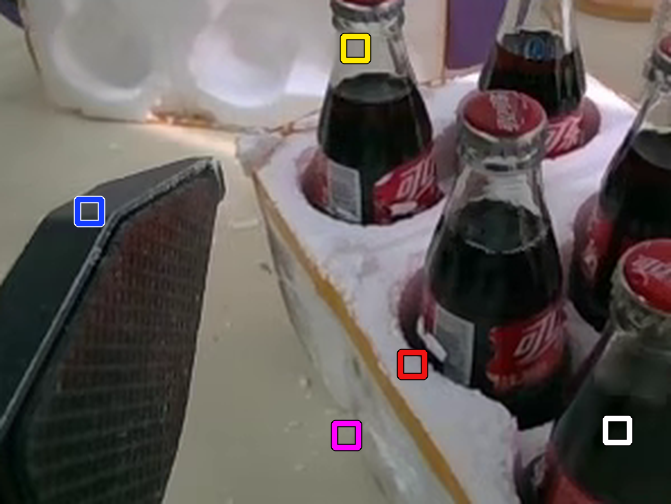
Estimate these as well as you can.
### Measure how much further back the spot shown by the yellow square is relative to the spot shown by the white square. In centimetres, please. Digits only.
10

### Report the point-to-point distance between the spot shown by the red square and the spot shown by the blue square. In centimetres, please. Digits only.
23

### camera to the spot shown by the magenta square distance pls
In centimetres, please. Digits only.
40

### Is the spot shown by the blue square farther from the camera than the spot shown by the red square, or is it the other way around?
spot shown by the red square

